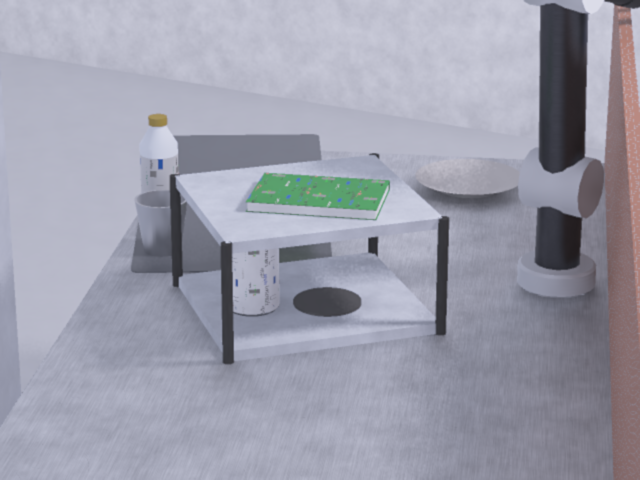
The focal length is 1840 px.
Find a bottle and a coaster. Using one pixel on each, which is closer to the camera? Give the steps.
Bottle: pixel (157, 155), depth: about 290.1 cm
Coaster: pixel (327, 301), depth: about 255.7 cm
Compare the depths: 255.7 < 290.1
Closer: coaster
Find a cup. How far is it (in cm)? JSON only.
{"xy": [157, 221], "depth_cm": 272.9}
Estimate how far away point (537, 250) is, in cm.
263.6
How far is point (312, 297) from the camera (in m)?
2.570
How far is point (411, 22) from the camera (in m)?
5.301
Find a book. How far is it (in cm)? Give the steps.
Position in the image: (318, 196)
Edges: (251, 192), (384, 200)
Size in pixels = sqrt((384 - 251)^2 + (200 - 192)^2) = 133 px
Real size: about 18.3 cm
Depth = focal length * real size / size in pixels = 1840 * 18.3 / 133 = 253.2 cm
